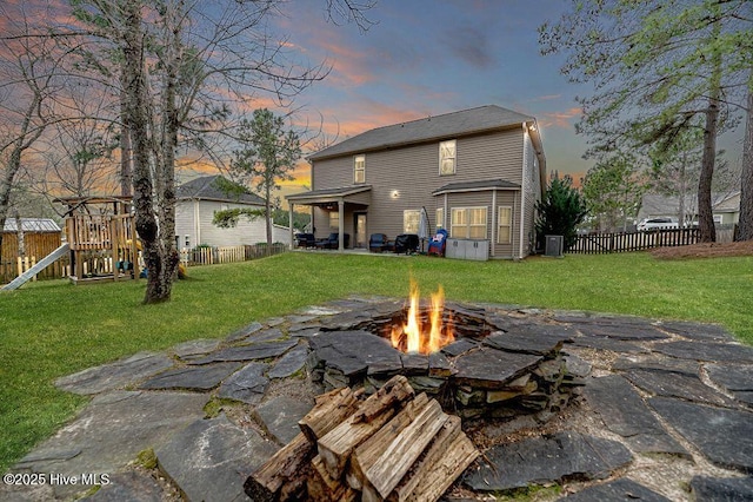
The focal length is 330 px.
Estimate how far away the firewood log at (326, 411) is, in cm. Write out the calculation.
Edges: (303, 435), (361, 388)
Actual size ≈ 38.1 cm
Apparent size = √((361 − 303)² + (435 − 388)²) = 75 px
Depth = focal length × actual size / apparent size = 330 × 38.1 / 75 = 167.6 cm
